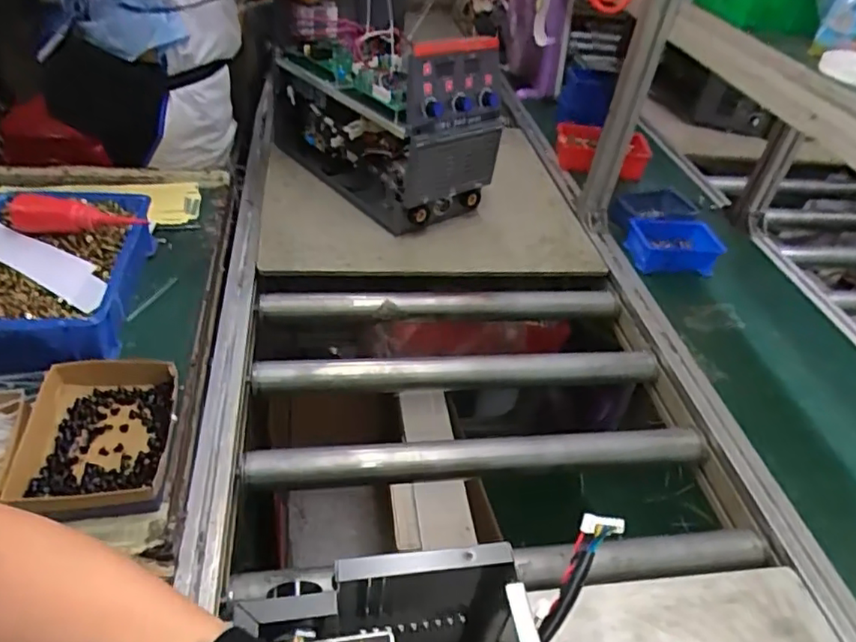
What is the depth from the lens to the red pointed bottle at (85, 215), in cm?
76.9
